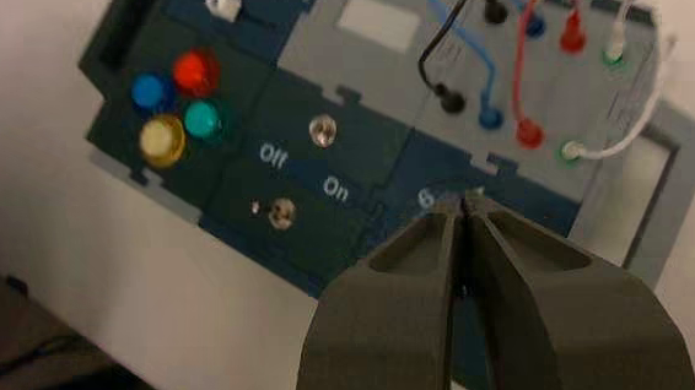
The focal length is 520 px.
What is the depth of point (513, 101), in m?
0.276
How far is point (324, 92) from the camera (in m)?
0.310
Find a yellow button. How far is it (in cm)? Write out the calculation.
Pixel: (162, 137)
Edges: (151, 118), (173, 163)
Apparent span = √((173 − 151)² + (163 − 118)²) = 50 px
True span ≈ 3.2 cm
Depth = focal length × true span / apparent span = 520 × 3.2 / 50 = 33.3 cm
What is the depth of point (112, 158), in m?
0.341
